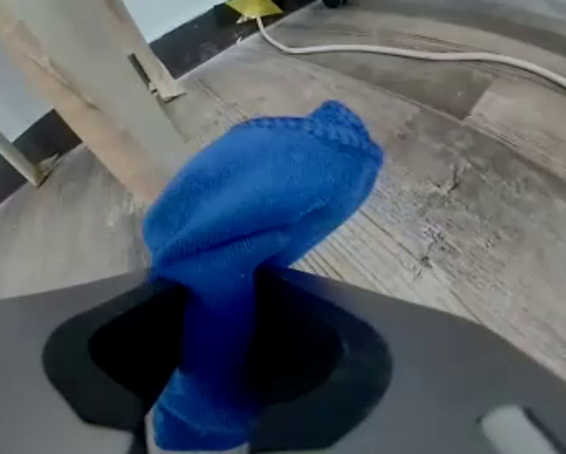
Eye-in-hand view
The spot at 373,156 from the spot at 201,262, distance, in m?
around 0.074 m

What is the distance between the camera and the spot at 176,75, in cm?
around 38.1 cm

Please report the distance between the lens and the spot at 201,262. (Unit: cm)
around 8.7 cm

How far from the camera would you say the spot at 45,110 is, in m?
around 0.289 m

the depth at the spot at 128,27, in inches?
around 9.1 in

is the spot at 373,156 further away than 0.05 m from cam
yes

